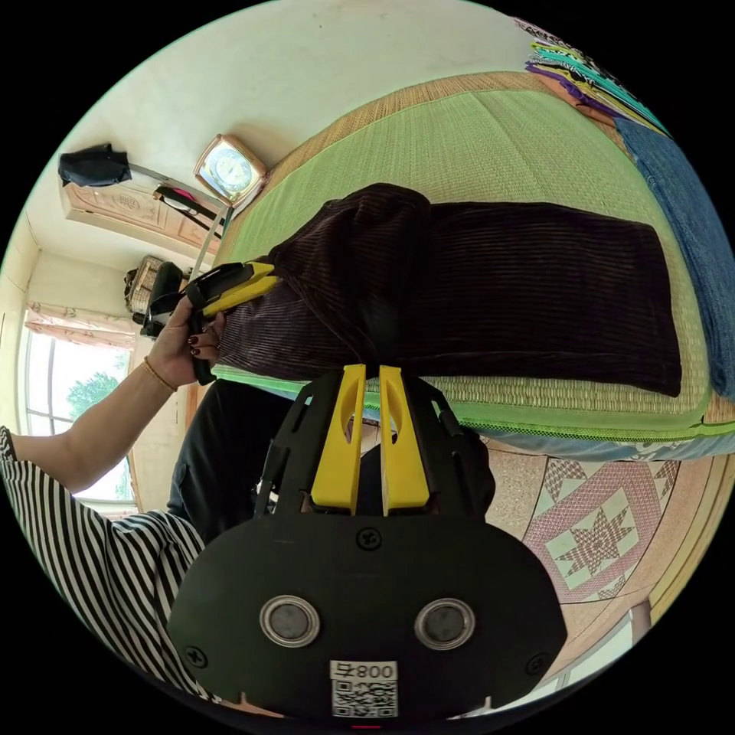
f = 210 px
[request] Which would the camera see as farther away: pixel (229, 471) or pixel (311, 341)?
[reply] Pixel (229, 471)
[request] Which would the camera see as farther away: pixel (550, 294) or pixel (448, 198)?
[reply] Pixel (448, 198)
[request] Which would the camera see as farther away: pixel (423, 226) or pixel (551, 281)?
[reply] Pixel (423, 226)
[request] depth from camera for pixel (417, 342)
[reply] ~21.3 cm
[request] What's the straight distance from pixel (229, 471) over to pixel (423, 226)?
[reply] ~55.2 cm
